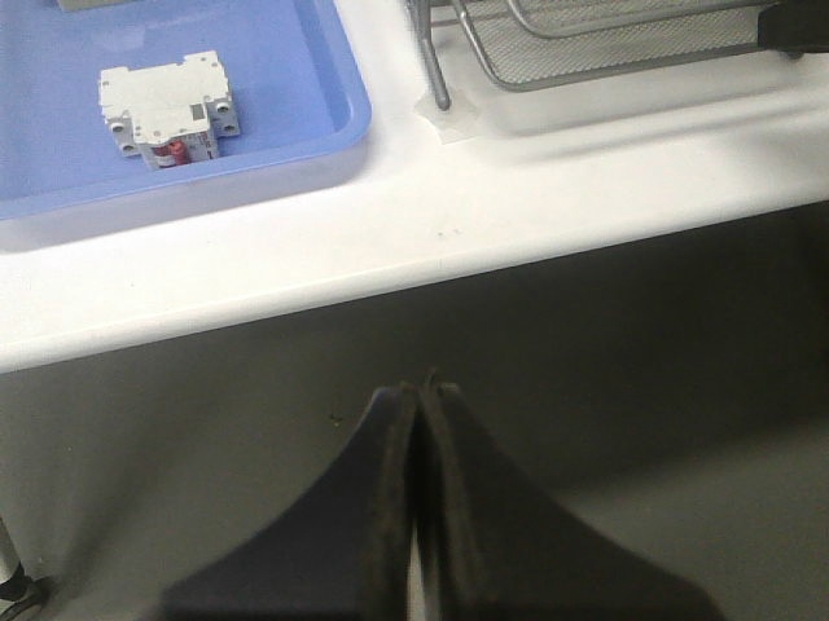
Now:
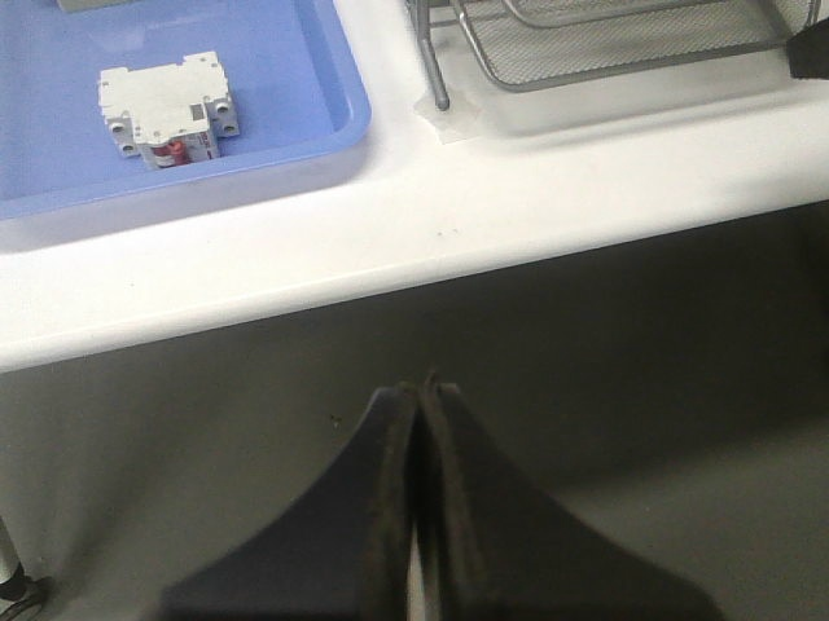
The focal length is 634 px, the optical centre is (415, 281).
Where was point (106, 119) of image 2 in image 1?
[107, 119]
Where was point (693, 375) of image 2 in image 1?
[694, 376]
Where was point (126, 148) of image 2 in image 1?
[126, 147]
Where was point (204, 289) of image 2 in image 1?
[204, 289]
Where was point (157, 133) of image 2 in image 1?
[157, 133]
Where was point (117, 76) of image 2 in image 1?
[117, 76]
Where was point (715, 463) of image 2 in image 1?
[716, 464]
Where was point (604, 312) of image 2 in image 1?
[604, 312]
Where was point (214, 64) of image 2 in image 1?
[214, 63]
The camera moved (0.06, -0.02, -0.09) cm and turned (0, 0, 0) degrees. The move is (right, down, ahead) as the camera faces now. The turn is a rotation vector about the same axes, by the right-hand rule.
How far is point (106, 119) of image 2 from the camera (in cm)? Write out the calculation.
Match in image 1: (107, 119)
Lens distortion: small
Without the rotation = (107, 119) rotated by (0, 0, 0) degrees = (107, 119)
Shift in x = 107 - 106 = 1 px, too small to triangulate
Depth ≈ 38.3 cm
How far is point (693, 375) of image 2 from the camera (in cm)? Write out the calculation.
Match in image 1: (694, 376)
Lens distortion: small
Without the rotation = (694, 376) rotated by (0, 0, 0) degrees = (694, 376)
Shift in x = 694 - 693 = 1 px, too small to triangulate
Depth ≈ 116.8 cm
